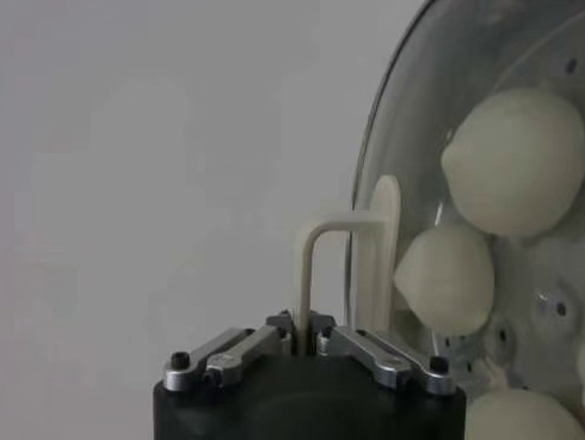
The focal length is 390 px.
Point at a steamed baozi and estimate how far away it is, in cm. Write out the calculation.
Position in the image: (516, 156)
Opposite edges: (481, 231), (550, 92)
Span in the image = √((550 − 481)² + (231 − 92)²) = 155 px
Real span ≈ 7.4 cm
Distance = focal length × real span / span in the image = 390 × 7.4 / 155 = 18.6 cm
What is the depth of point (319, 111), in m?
0.446
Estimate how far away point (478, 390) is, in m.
0.258
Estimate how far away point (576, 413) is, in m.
0.184
